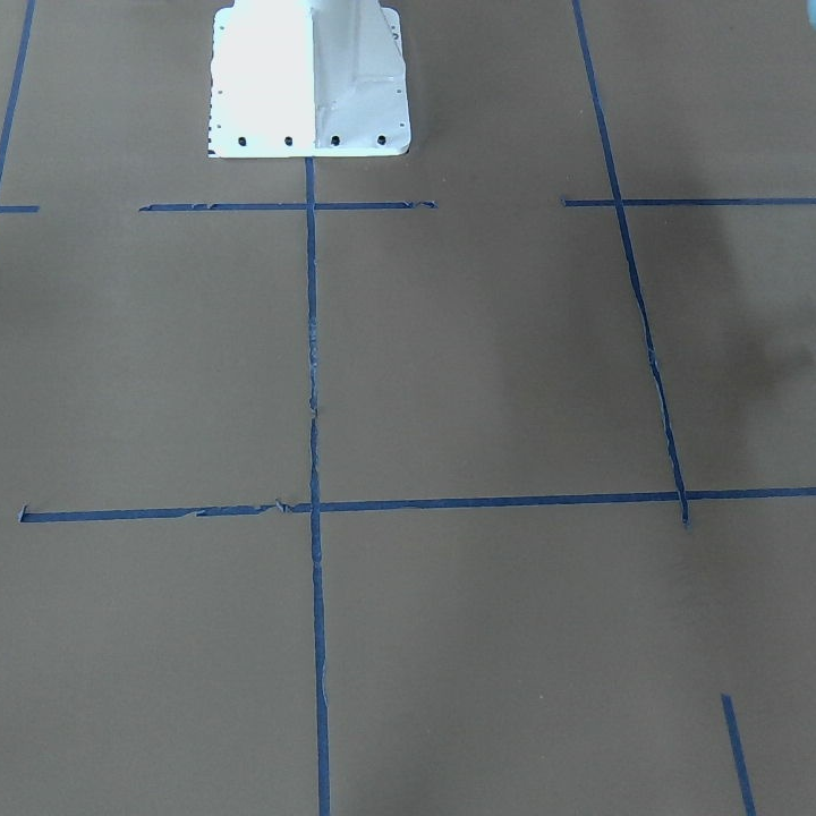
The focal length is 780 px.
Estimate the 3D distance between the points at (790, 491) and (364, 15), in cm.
76.2
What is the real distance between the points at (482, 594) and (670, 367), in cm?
35.9
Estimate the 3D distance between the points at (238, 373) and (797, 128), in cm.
84.2
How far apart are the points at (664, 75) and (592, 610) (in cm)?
78.3
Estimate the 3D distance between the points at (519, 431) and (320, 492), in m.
0.235
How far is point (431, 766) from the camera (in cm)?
73.3
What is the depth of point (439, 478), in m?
0.852
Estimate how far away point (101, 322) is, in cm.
91.7
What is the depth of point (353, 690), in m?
0.757
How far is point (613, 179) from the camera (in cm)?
103.3
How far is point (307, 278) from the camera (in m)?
0.952
